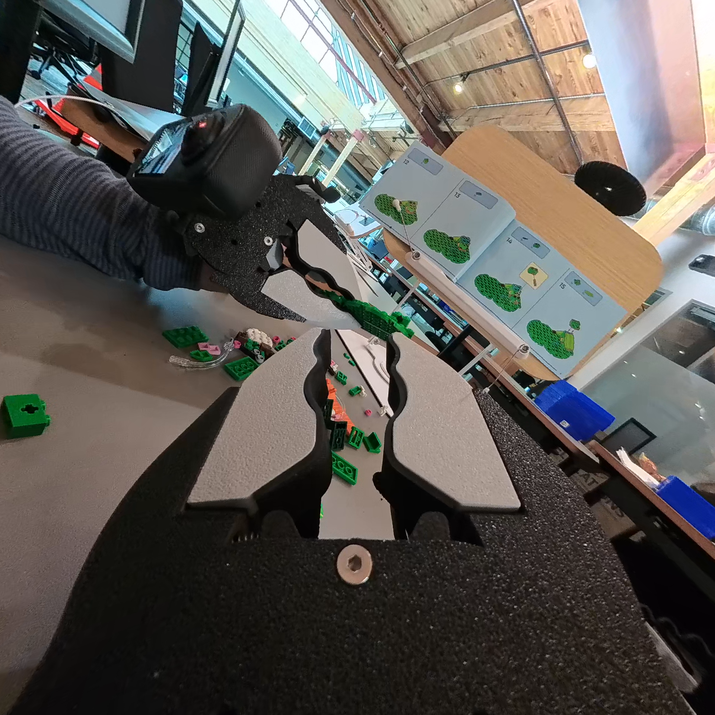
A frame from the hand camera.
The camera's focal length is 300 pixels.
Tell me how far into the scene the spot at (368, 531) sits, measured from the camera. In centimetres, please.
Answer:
roughly 20.6 cm
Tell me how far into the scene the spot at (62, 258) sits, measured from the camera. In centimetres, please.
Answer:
roughly 21.0 cm
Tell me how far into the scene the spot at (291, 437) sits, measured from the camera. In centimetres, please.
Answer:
roughly 7.6 cm
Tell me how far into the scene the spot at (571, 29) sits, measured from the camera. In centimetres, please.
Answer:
roughly 281.7 cm
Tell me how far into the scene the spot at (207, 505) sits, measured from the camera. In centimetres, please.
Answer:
roughly 6.2 cm
